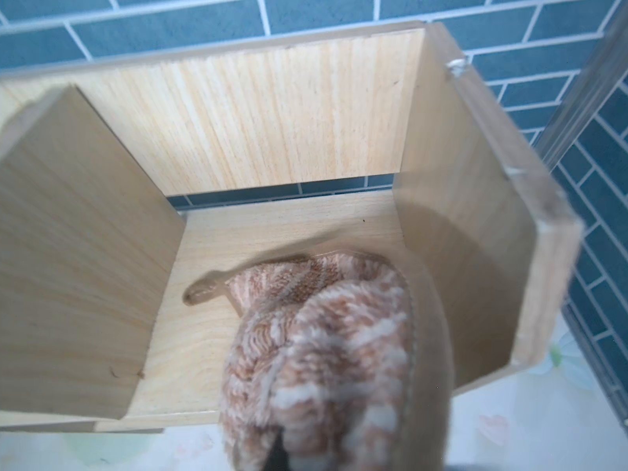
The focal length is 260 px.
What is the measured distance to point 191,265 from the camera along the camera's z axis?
21.0 cm

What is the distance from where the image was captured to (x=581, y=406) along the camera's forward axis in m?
0.34

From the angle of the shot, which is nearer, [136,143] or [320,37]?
[320,37]

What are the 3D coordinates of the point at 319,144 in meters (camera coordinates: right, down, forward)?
(0.004, -0.057, 0.181)

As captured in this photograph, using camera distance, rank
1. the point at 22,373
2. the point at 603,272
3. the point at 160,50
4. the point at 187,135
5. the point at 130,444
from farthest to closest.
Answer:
the point at 603,272 > the point at 130,444 > the point at 160,50 > the point at 187,135 > the point at 22,373

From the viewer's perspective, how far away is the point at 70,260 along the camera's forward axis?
13.4 centimetres

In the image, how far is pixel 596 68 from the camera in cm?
35.4

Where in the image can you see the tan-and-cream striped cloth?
(318, 325)

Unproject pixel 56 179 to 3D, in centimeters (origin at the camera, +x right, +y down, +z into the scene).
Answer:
(-12.5, -2.5, 13.0)

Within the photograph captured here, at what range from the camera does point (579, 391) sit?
34.7cm

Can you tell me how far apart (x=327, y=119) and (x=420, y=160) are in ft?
0.20

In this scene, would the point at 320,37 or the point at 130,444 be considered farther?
the point at 130,444

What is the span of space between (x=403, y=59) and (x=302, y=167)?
8.7cm

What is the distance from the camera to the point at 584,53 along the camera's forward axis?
352 millimetres

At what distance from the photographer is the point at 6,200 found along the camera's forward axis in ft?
0.36

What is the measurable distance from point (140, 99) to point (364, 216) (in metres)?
0.16

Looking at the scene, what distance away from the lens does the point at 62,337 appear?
12.8 cm

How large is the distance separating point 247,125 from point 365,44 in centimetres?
8.0
